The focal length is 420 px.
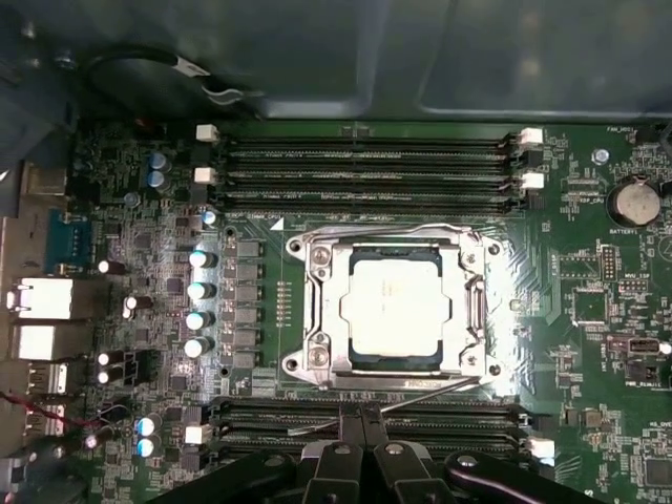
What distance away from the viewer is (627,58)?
0.15m

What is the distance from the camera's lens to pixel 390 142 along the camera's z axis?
0.20 metres

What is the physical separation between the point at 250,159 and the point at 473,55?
10.7 centimetres

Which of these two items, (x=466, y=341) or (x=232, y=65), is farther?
(x=466, y=341)

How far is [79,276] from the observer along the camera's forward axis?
0.20 meters

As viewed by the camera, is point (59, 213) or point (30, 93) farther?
point (59, 213)

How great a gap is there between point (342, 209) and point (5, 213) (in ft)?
0.47

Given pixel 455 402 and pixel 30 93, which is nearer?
pixel 30 93

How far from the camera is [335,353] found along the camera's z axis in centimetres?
18.8

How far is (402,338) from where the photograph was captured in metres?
0.19

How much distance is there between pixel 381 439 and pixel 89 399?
0.15 metres

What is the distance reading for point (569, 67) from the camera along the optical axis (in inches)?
6.20

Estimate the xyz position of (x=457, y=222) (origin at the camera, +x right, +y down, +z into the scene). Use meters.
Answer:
(0.058, -0.017, 0.198)

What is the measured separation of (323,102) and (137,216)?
0.11m

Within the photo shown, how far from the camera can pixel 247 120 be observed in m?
0.21

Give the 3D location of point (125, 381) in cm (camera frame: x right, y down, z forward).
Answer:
(-9.5, 5.6, 18.5)

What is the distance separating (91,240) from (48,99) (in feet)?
0.23

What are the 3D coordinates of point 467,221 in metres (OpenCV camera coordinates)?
(0.063, -0.017, 0.199)

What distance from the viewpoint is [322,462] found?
99 mm

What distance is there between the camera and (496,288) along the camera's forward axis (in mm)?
196

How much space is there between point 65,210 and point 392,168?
160 mm
